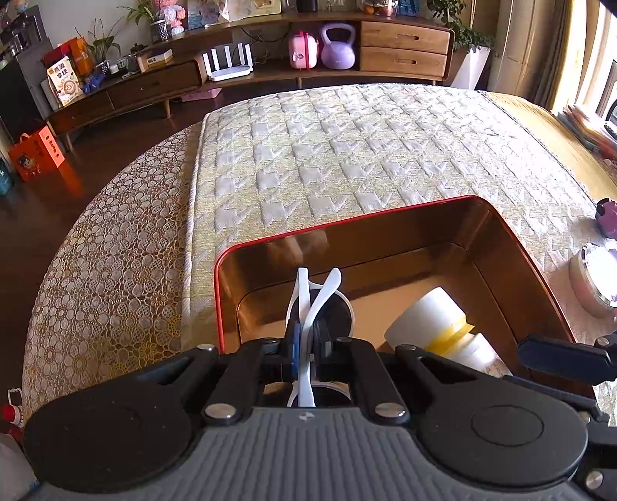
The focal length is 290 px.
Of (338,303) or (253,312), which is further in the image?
(253,312)

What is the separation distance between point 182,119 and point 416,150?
4.927ft

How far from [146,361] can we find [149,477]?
17.7 cm

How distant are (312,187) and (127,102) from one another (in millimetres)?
1646

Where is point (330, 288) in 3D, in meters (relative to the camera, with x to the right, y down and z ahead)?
(0.012, 0.015, 0.140)

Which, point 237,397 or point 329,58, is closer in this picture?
point 237,397

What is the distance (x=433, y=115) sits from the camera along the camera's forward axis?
1.172 ft

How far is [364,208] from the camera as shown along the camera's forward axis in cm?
25.3

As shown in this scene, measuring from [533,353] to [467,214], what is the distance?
106 mm

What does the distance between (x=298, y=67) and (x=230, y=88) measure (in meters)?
0.514

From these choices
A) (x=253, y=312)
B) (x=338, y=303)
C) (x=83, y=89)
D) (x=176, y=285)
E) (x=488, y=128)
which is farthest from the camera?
(x=83, y=89)

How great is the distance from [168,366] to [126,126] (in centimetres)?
194.2

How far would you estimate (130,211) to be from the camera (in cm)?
28.2

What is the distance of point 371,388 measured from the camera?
0.067 meters

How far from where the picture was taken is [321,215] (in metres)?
0.251

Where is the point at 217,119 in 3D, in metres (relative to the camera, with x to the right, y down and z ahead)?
(-0.122, -0.192, 0.356)

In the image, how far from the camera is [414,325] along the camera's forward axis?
0.141 meters

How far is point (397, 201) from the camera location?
257 millimetres

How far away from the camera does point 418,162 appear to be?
0.958 ft

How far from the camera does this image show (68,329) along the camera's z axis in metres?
0.199

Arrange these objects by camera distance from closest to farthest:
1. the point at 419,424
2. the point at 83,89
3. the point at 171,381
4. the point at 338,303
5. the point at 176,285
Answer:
the point at 419,424 < the point at 171,381 < the point at 338,303 < the point at 176,285 < the point at 83,89

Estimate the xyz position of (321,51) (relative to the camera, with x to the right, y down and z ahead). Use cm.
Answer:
(8.5, -108.7, 124.1)

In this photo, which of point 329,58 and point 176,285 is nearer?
point 176,285
